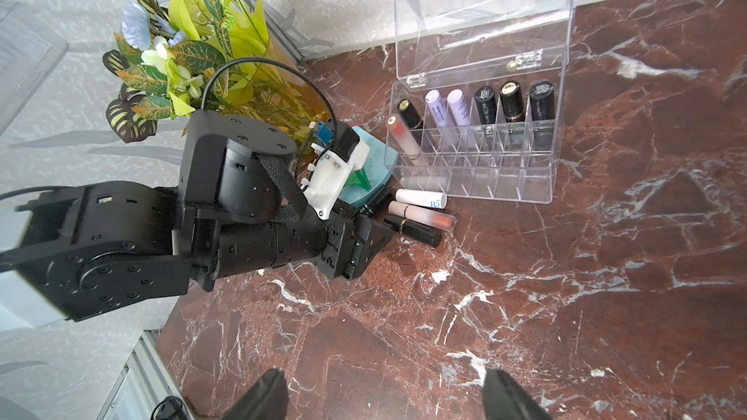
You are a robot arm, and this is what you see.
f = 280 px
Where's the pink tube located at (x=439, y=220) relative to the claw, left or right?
right
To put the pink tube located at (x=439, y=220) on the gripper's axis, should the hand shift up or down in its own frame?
down
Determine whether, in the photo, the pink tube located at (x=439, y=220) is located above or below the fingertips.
above
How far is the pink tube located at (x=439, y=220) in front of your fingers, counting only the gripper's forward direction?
23.7 cm
